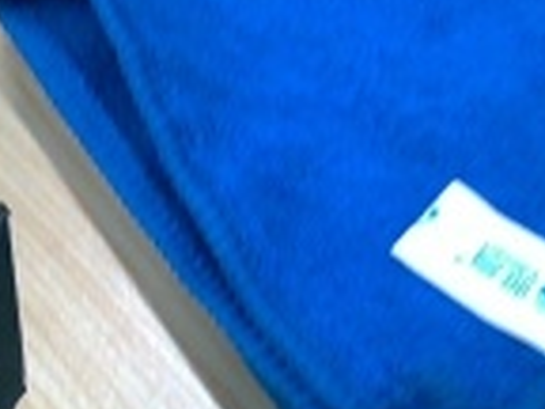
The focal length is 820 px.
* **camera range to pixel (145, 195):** 16 cm.
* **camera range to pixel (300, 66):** 18 cm.
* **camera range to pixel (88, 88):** 17 cm.
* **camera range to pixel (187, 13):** 18 cm.
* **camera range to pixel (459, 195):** 15 cm.
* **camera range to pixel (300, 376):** 13 cm.
